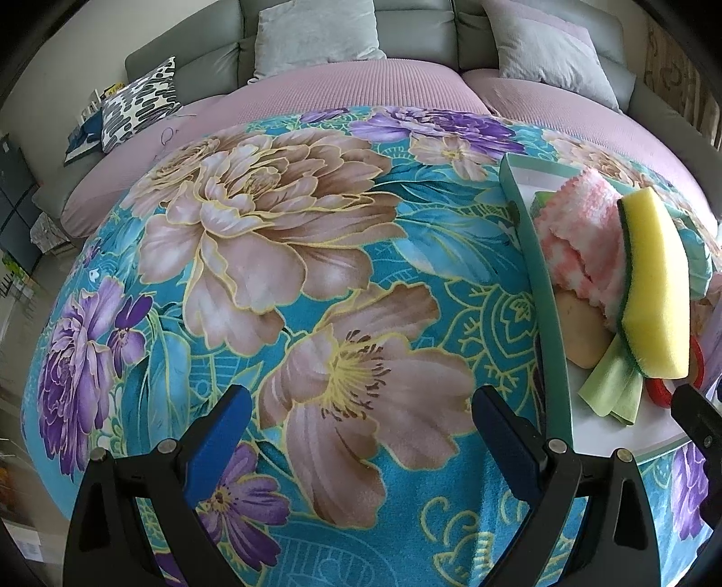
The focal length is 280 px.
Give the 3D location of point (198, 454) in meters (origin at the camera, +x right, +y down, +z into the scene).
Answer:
(-0.048, 0.043, 0.064)

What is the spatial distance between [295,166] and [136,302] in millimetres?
198

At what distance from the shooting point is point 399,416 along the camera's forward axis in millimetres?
127

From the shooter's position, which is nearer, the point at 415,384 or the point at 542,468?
the point at 542,468

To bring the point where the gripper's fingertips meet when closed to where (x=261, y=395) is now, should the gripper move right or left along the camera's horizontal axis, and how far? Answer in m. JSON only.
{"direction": "left", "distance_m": 0.053}

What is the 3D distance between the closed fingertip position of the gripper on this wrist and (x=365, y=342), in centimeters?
2.6

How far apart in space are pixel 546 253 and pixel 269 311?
0.17m

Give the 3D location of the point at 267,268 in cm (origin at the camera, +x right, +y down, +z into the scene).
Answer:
(-6.4, -2.9, 18.4)

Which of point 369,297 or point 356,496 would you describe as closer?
point 356,496

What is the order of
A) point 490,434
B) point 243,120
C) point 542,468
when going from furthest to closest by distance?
point 243,120 → point 490,434 → point 542,468

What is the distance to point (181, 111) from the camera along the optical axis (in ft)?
2.09

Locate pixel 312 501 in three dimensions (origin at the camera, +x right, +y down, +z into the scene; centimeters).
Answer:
(-2.2, 9.1, 10.8)

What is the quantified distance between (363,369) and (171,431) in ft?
0.41

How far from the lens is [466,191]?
19.9 cm

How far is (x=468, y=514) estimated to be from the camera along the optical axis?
0.10m

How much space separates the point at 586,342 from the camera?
0.12 metres

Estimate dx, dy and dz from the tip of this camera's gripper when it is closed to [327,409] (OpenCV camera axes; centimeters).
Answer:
(-1.6, 1.5, 0.2)

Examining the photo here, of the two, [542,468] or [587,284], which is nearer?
[542,468]

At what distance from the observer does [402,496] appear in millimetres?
106

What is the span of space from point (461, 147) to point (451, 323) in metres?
0.20

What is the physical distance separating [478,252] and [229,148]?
1.093 ft

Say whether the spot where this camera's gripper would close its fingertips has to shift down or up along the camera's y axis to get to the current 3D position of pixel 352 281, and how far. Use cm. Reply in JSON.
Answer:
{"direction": "up", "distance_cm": 5.3}

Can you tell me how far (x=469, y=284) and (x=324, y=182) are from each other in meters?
0.15

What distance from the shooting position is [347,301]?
16.2 centimetres

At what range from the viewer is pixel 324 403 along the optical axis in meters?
0.13

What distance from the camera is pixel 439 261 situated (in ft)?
0.55

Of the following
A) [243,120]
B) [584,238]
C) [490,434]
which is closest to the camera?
[490,434]
